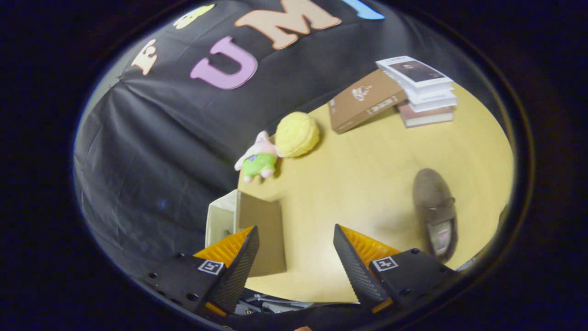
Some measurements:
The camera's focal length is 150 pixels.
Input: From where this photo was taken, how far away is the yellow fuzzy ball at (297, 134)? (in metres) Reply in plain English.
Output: From where the picture was taken, the yellow fuzzy ball at (297, 134) is about 0.448 m away.
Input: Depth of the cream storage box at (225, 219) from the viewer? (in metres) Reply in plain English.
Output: The camera sees the cream storage box at (225, 219) at a depth of 0.490 m.
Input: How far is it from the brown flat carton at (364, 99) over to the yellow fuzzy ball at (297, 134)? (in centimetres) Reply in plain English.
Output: The brown flat carton at (364, 99) and the yellow fuzzy ball at (297, 134) are 24.4 cm apart.
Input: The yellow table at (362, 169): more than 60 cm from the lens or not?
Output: no
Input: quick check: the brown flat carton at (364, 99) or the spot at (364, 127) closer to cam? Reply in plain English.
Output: In this photo, of the brown flat carton at (364, 99) and the spot at (364, 127), the one closer to the camera is the brown flat carton at (364, 99).
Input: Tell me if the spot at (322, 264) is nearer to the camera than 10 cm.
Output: no
